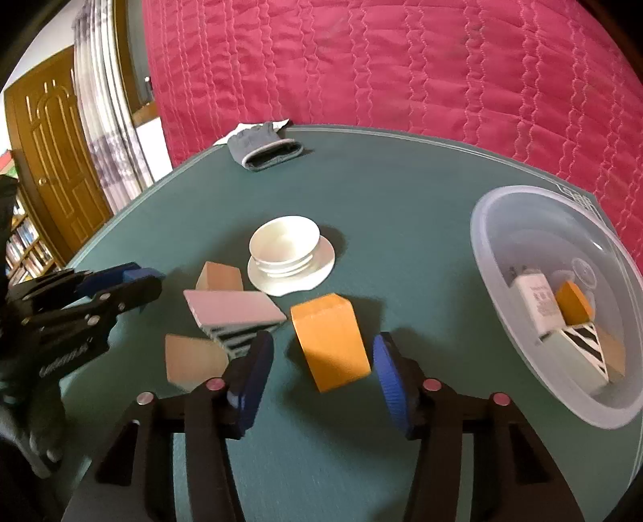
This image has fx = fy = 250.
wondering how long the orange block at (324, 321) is close to 0.048 m
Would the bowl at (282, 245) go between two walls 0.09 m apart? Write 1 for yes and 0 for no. 1
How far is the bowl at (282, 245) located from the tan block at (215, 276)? Best guess: 0.050 m.
